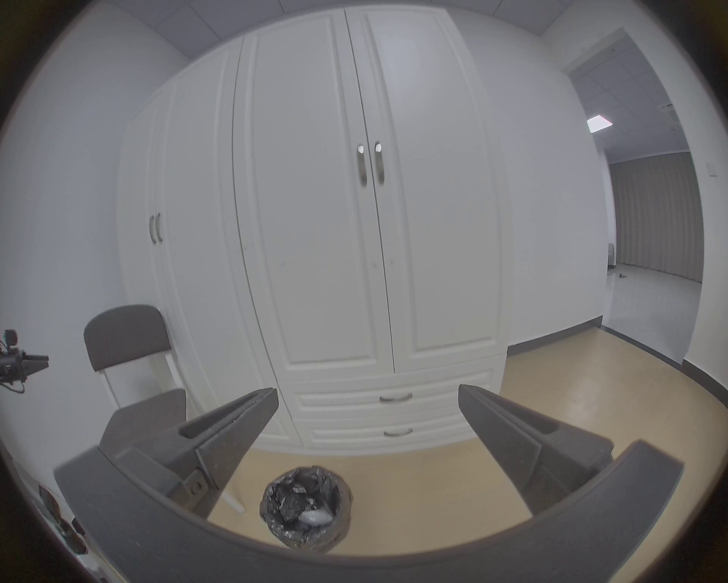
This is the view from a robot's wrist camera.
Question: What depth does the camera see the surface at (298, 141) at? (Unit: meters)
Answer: The camera is 0.440 meters from the surface at (298, 141).

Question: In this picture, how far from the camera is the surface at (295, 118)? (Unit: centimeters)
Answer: That's 42.1 centimeters.

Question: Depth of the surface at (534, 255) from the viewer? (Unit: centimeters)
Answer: Depth: 102.9 centimeters.

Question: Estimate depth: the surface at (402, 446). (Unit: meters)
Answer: It's roughly 0.678 meters from the lens.

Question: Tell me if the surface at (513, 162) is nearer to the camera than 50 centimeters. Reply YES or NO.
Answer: NO

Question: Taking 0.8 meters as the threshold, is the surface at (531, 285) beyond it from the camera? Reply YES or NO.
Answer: YES

